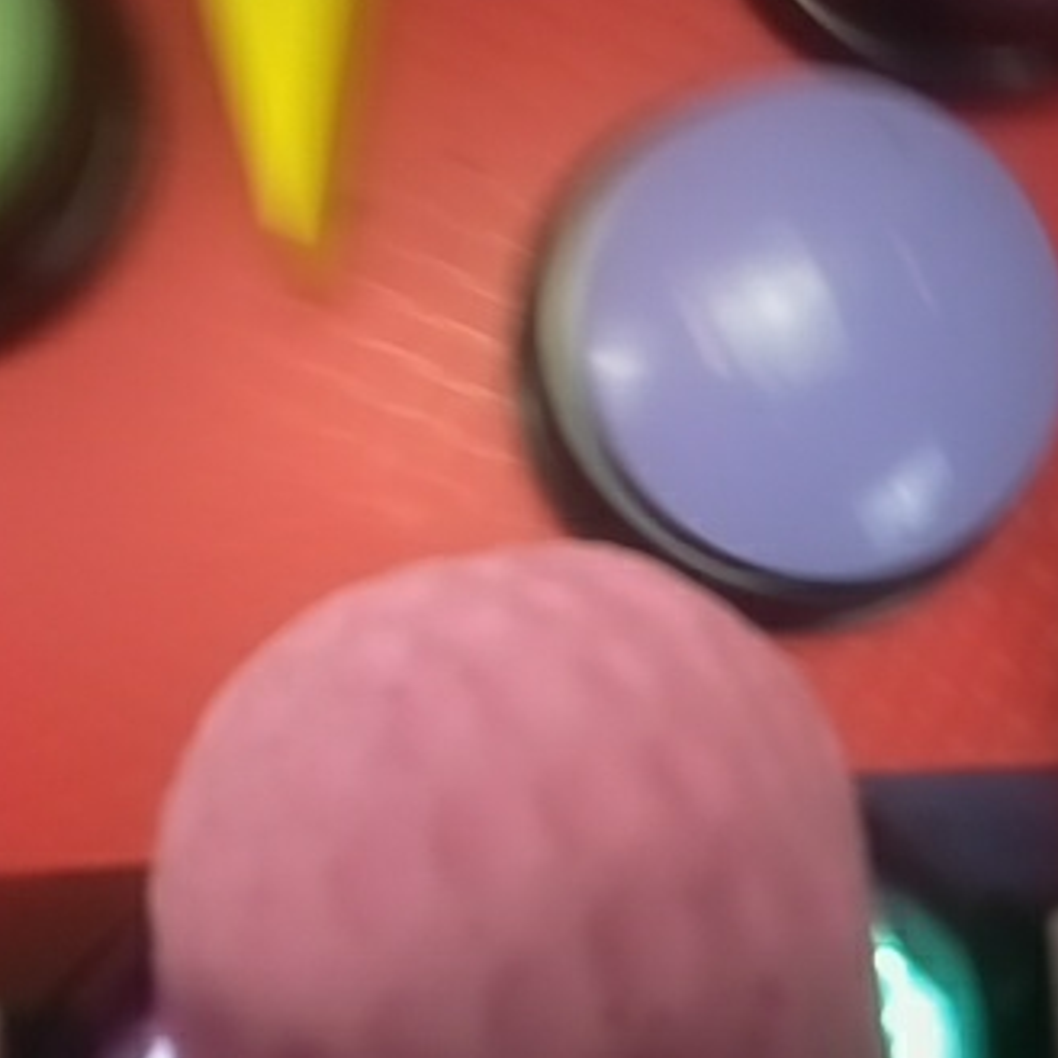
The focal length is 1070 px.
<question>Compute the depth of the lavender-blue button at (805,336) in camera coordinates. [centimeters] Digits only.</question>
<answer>14.5</answer>
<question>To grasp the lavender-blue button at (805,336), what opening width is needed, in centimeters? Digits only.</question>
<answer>7.3</answer>
